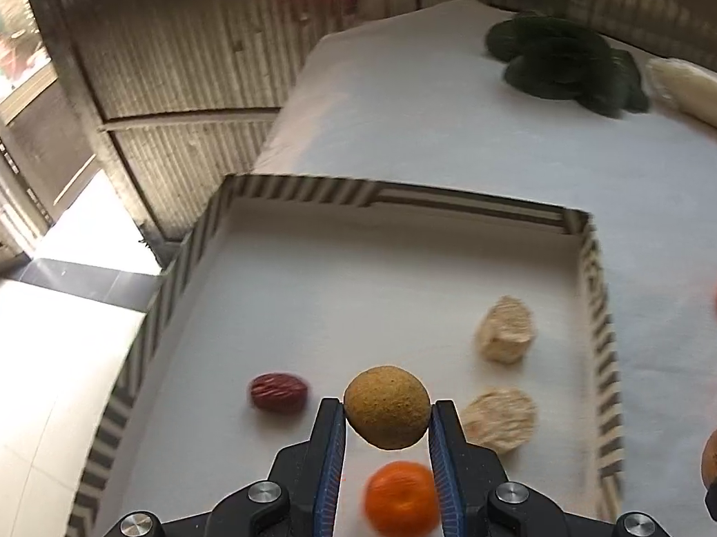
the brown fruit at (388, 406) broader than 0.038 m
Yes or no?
no
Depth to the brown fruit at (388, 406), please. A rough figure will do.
About 11 cm.
